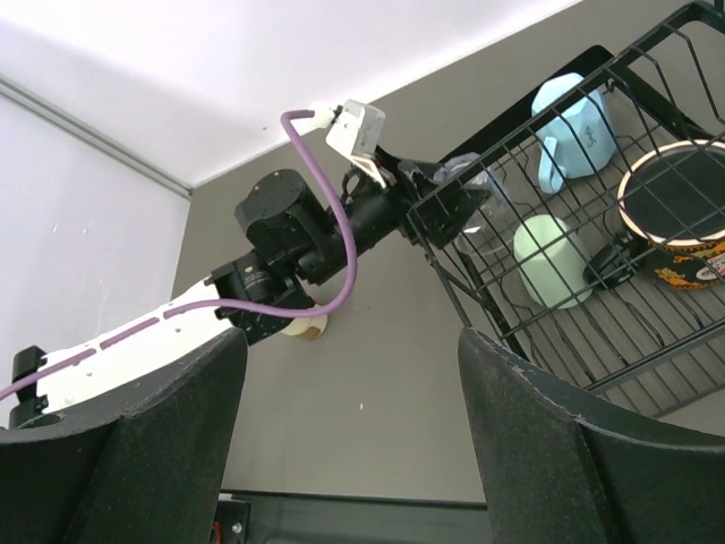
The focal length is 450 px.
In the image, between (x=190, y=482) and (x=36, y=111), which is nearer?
(x=190, y=482)

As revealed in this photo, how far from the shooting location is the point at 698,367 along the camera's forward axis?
429 mm

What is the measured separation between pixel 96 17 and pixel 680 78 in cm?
90.8

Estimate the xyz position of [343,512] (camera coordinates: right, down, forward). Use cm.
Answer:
(-2.5, 32.2, 59.9)

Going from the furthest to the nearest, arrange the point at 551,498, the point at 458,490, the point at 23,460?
1. the point at 458,490
2. the point at 551,498
3. the point at 23,460

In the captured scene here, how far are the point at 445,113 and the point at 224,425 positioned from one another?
0.730 m

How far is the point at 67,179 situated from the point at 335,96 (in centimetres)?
61.2

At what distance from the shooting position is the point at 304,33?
2.563 ft

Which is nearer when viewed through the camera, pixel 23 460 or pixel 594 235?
pixel 23 460

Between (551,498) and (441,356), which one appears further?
(441,356)

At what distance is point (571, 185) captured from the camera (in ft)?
1.854

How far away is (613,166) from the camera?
54.4 cm

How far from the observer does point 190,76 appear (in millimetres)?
870

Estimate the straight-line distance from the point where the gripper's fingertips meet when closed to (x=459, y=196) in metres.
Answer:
0.315

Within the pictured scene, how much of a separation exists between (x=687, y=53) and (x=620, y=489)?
2.318 ft

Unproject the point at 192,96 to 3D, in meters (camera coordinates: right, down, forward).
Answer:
(-0.355, -0.372, 0.918)

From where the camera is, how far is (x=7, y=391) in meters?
0.383

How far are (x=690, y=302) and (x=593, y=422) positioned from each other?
0.480 metres

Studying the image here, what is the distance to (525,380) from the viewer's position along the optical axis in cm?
9.8

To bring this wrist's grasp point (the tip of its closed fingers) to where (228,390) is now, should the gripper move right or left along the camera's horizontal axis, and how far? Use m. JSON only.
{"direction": "left", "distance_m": 0.035}

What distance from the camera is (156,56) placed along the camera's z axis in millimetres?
829

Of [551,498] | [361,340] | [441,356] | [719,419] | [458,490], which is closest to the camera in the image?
[551,498]

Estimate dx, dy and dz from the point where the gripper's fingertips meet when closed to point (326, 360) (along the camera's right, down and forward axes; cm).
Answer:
(-5.3, 11.6, 56.2)

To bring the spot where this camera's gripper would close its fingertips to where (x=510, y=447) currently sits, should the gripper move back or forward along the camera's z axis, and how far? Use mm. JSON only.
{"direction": "back", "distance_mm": 49}

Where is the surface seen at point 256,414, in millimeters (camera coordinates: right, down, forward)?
(-181, 237, 757)

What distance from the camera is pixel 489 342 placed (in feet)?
0.409

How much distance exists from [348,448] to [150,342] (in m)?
0.340
